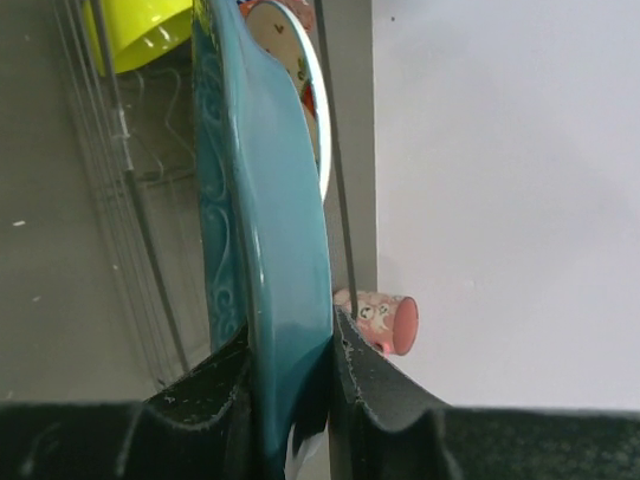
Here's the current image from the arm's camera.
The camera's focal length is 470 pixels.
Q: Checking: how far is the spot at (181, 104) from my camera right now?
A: Around 47.1 cm
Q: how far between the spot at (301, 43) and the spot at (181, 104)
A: Around 17.7 cm
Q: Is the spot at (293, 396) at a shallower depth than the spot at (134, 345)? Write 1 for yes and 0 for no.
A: 1
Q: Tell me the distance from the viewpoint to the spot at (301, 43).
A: Around 34.7 cm
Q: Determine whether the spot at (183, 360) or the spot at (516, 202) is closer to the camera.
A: The spot at (183, 360)
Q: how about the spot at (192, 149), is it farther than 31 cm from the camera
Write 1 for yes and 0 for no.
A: 1
